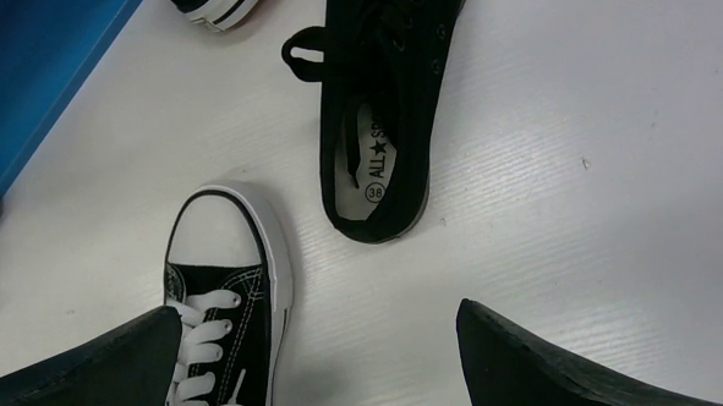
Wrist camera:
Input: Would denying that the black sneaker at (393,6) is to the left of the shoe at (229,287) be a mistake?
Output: no
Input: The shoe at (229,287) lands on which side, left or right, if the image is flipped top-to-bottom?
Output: left
